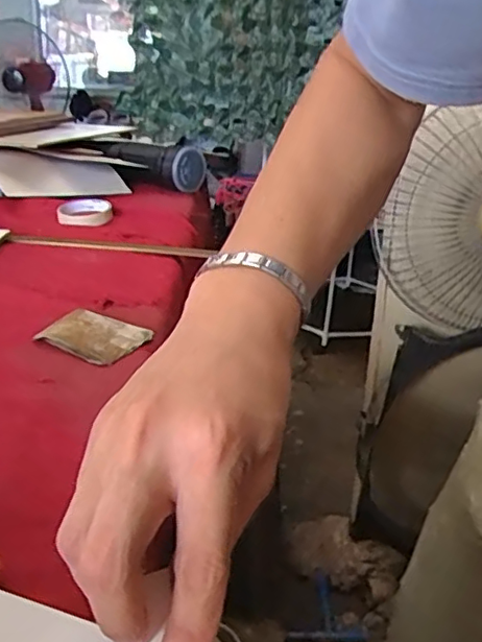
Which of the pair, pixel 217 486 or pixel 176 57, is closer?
pixel 217 486

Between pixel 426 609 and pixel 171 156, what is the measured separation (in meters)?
0.898

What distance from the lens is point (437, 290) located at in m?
1.083

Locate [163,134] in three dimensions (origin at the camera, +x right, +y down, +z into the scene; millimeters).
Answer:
(-261, -626, 2071)

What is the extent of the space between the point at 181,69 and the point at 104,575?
79.19 inches

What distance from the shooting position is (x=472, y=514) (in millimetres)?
839

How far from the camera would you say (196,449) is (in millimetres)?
213

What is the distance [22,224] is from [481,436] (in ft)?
2.461

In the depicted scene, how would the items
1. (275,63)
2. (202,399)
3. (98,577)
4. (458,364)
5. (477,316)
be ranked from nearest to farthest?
(98,577)
(202,399)
(477,316)
(458,364)
(275,63)

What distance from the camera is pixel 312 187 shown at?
34.3 cm

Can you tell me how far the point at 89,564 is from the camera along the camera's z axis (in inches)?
7.89

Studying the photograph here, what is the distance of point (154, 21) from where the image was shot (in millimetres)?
1942

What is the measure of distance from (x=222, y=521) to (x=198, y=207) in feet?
3.402

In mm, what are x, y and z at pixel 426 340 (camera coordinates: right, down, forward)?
(323, 34, 1088)

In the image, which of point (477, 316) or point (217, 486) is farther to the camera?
point (477, 316)

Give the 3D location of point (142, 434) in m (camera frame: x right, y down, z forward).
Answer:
(-0.035, 0.040, 0.219)

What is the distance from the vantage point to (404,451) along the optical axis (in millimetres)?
1251

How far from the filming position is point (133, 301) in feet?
2.150

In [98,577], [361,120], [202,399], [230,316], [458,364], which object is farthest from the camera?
[458,364]

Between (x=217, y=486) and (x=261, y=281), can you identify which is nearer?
(x=217, y=486)

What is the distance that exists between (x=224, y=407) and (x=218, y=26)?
77.76 inches

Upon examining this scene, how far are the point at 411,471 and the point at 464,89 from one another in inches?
41.26

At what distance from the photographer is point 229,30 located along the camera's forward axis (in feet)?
6.391
